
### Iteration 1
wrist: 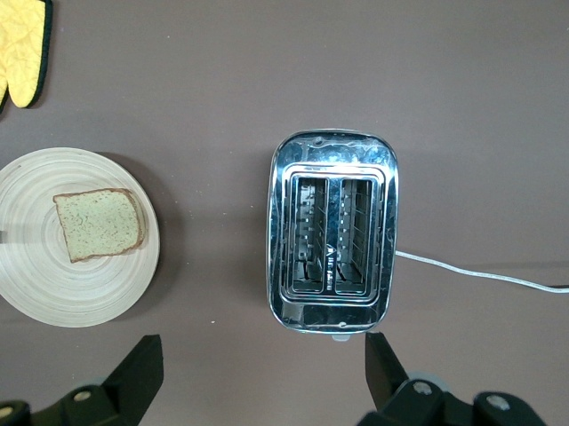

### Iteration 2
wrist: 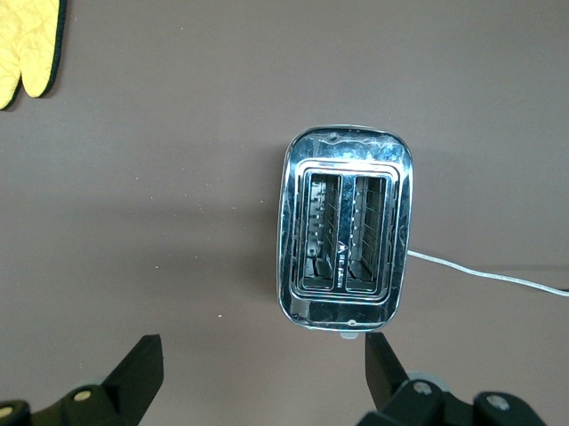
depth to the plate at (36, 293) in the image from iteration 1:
23.3 inches
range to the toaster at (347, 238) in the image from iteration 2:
16.2 inches
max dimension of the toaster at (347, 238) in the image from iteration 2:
9.8 inches
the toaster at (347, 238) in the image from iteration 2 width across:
6.1 inches
